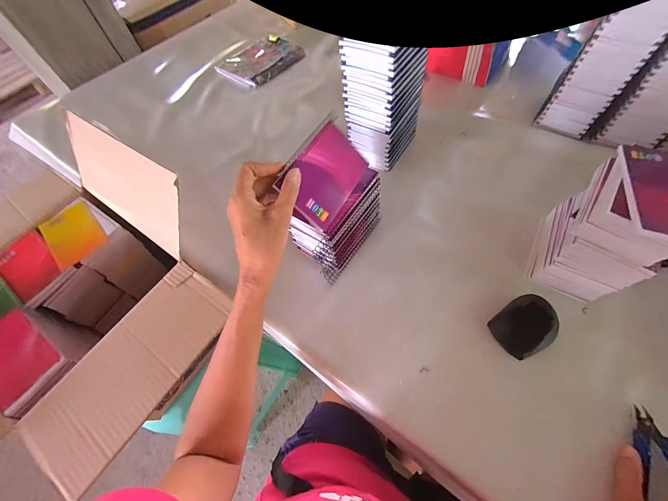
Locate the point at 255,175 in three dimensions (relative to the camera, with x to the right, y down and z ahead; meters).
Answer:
(-0.087, -0.083, 0.310)

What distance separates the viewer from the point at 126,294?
1.758ft

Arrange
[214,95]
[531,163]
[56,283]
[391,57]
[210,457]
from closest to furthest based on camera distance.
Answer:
[210,457], [391,57], [56,283], [531,163], [214,95]

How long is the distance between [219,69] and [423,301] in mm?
774

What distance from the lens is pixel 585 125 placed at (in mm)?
542

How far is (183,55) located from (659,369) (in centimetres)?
115.2

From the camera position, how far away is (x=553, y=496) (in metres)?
0.305

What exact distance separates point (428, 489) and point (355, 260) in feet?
1.251

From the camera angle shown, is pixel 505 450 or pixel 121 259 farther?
pixel 121 259

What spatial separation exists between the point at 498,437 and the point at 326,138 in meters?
0.421

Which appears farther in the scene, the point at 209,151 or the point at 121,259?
the point at 209,151

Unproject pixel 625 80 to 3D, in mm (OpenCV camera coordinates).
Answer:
(489, -284, 470)

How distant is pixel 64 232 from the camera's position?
1.535ft

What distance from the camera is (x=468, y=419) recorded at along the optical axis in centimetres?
35.0

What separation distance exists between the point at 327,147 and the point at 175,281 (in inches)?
11.68

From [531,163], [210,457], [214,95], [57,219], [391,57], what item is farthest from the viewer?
[214,95]

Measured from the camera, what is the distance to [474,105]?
630 mm

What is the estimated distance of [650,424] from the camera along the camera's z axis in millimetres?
324

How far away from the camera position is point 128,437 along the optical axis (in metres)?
0.320

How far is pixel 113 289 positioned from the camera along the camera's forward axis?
508mm

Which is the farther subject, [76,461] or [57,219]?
[57,219]

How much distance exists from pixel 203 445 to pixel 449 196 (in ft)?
1.692

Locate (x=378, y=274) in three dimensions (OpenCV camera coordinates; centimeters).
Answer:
(7.1, 3.8, 44.7)
